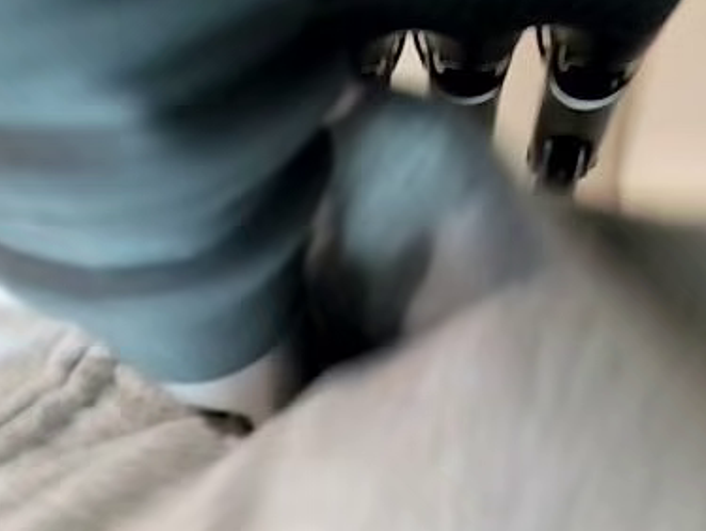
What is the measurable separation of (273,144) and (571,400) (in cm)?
4.0

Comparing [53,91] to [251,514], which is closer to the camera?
[53,91]

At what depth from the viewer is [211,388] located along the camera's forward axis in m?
0.078

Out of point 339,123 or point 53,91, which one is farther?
point 339,123

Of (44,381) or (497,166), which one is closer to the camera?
(497,166)

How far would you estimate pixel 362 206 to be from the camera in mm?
78

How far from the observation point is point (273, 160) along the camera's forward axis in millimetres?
56

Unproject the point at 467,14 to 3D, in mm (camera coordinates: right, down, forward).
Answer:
(12, -27, 69)

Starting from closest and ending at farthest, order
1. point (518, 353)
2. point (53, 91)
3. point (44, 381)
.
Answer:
point (53, 91), point (518, 353), point (44, 381)

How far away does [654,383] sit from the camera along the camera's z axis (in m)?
0.062

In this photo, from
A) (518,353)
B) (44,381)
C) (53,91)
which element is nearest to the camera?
(53,91)

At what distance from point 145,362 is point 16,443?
0.040 m

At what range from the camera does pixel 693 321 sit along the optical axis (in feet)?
0.221

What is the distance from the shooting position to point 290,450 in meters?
0.075

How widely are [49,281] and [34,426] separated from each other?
0.045m

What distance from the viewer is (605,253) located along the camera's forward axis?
0.072 m

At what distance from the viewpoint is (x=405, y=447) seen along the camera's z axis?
0.068 metres

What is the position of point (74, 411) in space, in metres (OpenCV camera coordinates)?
(-0.046, 0.024, 0.094)

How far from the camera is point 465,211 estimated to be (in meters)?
0.074

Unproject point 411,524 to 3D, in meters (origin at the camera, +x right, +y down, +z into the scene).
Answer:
(0.007, 0.029, 0.062)

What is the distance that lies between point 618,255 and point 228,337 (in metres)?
0.048
